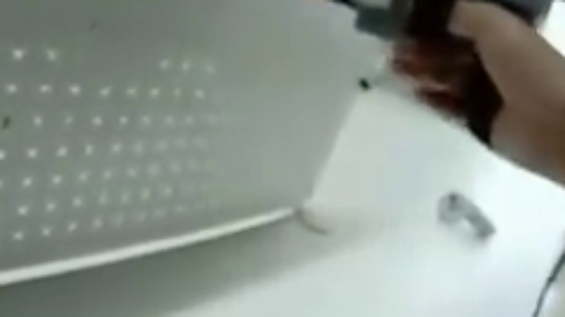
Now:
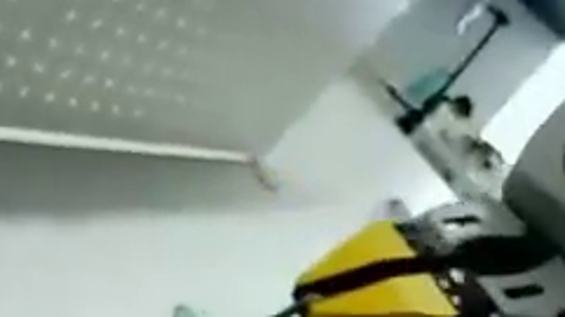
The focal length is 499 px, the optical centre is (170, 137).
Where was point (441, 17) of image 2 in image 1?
out of view
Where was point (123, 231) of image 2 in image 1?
out of view
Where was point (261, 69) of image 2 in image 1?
[271, 125]
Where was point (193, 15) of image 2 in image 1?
[183, 105]
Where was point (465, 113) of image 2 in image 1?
hidden
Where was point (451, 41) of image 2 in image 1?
hidden
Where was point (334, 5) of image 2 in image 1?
[316, 40]
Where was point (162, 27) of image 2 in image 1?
[159, 126]
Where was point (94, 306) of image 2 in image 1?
out of view
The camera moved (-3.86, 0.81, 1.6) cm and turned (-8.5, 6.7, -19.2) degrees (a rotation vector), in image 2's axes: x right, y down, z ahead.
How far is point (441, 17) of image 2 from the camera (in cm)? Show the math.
In image 1: out of view, so can't triangulate
Depth by eye ~ 452.8 cm
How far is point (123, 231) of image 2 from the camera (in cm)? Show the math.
In image 1: out of view, so can't triangulate
Depth by eye ~ 42.3 cm
